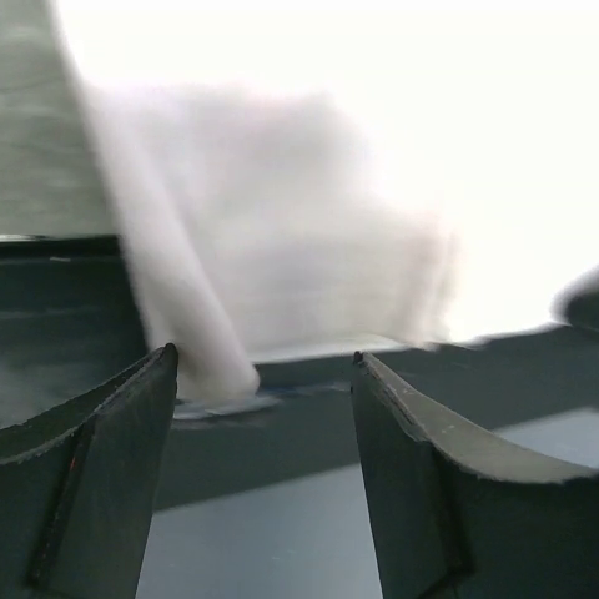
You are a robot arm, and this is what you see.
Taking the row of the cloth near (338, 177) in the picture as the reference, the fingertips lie below it.
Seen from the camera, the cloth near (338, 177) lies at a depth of 17.7 cm.
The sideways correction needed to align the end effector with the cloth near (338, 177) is 2.5 cm to the right.
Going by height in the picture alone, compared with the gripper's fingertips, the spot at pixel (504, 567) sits lower.
